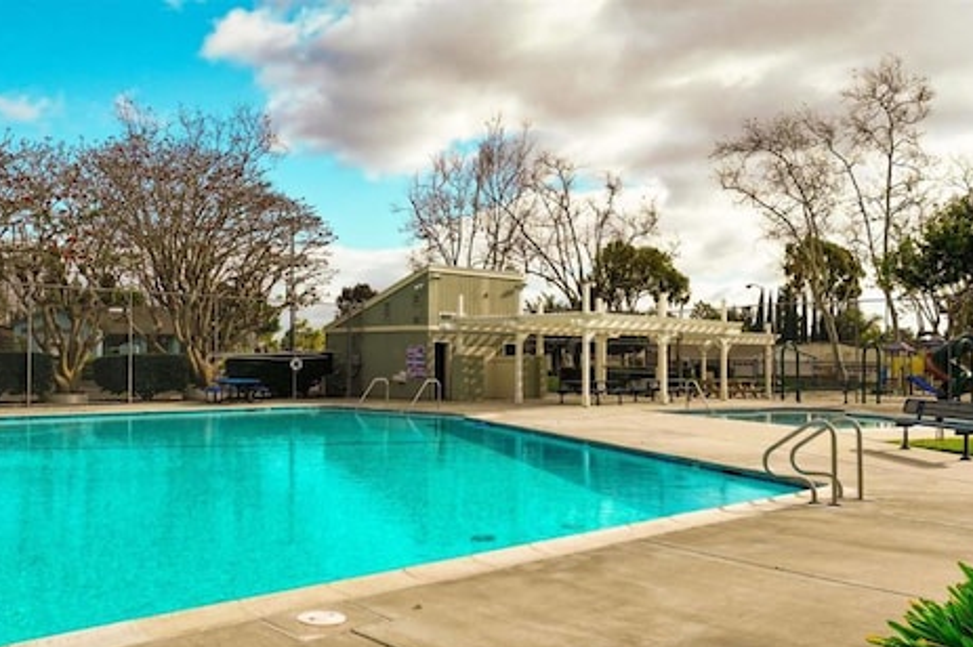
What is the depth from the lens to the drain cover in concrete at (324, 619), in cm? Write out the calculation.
Edge pixels: (295, 618), (347, 618)
Physical size parallel to the image plane ≈ 25.9 cm
Size in pixels = 347 - 295 = 52 px
Focal length ≈ 800 px
Distance from the camera = focal length · physical size / size in pixels = 800 · 25.9 / 52 = 398.5 cm
